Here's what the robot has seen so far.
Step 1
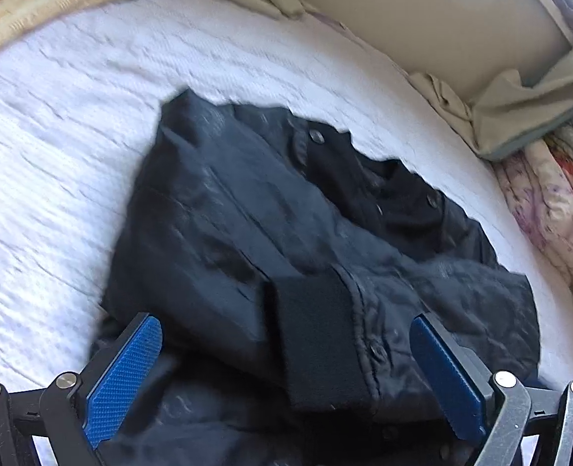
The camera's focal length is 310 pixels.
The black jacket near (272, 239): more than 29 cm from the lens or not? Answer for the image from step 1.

nope

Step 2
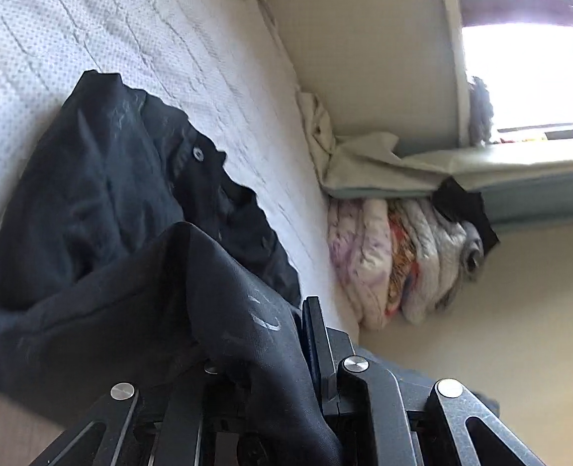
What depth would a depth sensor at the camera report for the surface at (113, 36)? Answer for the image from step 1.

31.4 cm

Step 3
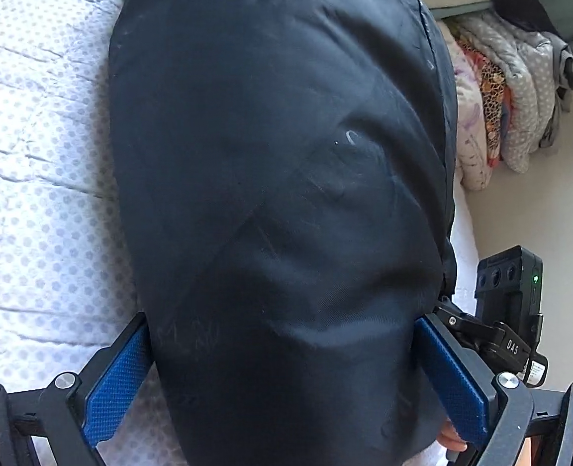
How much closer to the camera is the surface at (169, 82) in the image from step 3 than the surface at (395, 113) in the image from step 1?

46.8 cm

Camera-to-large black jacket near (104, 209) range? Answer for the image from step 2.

18.1 cm

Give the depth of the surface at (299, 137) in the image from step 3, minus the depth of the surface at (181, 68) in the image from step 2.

-26.9 cm

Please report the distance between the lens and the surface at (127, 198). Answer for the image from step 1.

22.8 cm

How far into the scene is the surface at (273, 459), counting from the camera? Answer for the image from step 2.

6.2 cm

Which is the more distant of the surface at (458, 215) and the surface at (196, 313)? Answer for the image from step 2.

the surface at (458, 215)

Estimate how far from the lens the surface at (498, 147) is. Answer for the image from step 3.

72.0 cm

